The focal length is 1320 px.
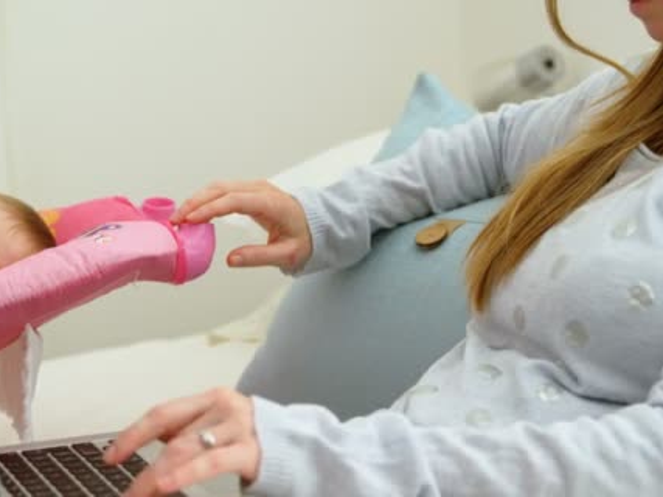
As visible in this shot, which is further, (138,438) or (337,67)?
(337,67)

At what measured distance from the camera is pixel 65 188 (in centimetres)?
192

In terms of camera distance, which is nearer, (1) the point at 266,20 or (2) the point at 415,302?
(2) the point at 415,302

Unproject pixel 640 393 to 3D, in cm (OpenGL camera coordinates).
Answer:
(19, -9, -82)

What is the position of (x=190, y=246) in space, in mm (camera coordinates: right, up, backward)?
(-119, 2, -1114)

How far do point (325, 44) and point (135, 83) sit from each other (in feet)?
1.03

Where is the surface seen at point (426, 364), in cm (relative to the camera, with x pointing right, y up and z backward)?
(8, -10, -109)

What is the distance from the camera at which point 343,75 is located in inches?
82.4

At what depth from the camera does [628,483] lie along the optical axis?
673mm

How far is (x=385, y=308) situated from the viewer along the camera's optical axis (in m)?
1.14

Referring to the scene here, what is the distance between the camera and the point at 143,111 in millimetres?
1956

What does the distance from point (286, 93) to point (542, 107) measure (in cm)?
94

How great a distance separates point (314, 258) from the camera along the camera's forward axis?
1157 mm

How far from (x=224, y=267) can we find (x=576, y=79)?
1.98ft

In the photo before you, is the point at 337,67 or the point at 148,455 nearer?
the point at 148,455

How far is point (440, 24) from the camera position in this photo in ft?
7.01

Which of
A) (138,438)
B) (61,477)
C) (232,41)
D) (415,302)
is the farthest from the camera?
(232,41)

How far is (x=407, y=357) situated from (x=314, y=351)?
102 millimetres

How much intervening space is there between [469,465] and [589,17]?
1220 mm

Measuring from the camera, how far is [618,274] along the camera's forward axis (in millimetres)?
825

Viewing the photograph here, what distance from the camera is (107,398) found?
1331 millimetres

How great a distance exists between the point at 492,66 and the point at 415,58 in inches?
5.7

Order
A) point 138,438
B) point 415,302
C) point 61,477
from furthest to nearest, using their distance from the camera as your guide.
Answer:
point 415,302
point 61,477
point 138,438
